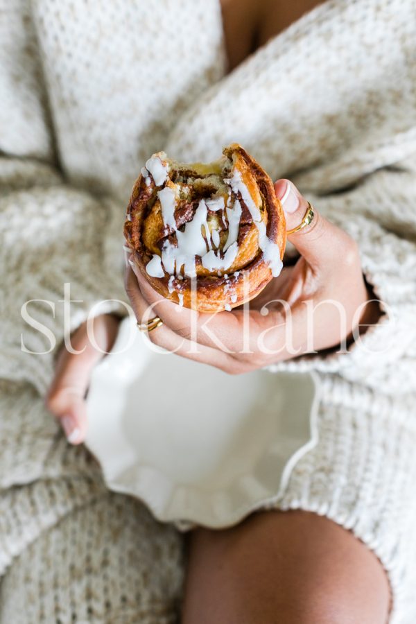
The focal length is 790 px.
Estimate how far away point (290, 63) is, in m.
0.61
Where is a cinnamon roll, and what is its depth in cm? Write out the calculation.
Position in the image: (206, 229)
Edge pixels: (138, 179), (272, 276)
Size in pixels = sqrt((272 - 138)**2 + (276 - 179)**2) = 165 px
Real size ~ 8.9 cm
Depth = focal length * real size / size in pixels = 790 * 8.9 / 165 = 42.6 cm
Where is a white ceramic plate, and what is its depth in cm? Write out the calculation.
Position in the image: (197, 431)
Edge pixels: (89, 408), (305, 452)
Size in pixels = sqrt((305 - 89)**2 + (452 - 408)**2) = 220 px
Real size ~ 17.2 cm
Depth = focal length * real size / size in pixels = 790 * 17.2 / 220 = 61.8 cm
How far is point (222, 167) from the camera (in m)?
0.43
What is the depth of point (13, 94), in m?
0.69
